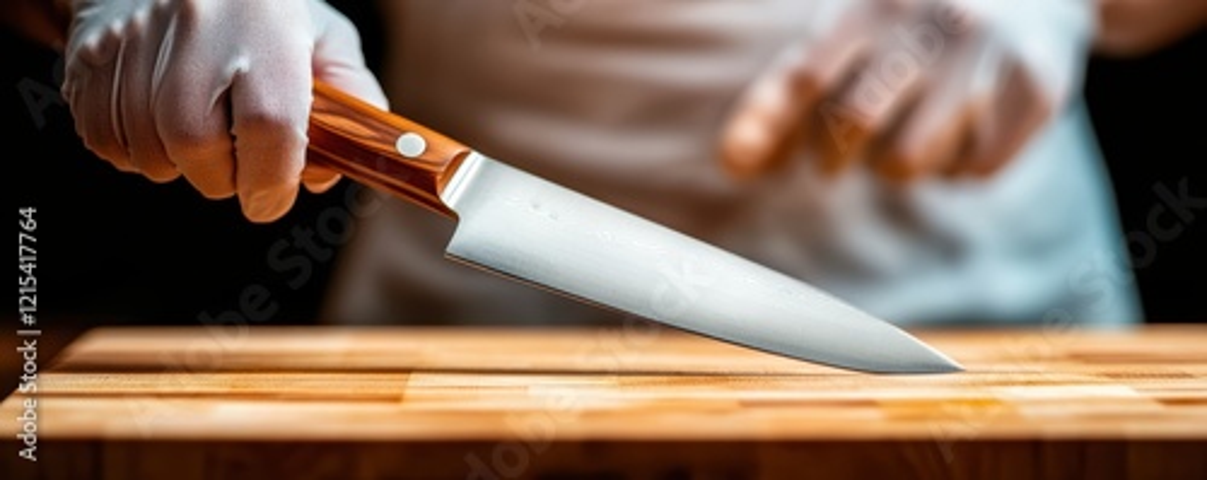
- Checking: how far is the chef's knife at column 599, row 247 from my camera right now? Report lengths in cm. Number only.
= 87.7
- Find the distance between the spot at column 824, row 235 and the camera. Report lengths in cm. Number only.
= 120.3
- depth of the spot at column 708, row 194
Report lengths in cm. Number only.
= 119.6
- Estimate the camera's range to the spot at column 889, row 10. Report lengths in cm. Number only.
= 112.9
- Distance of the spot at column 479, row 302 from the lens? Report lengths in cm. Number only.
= 122.6
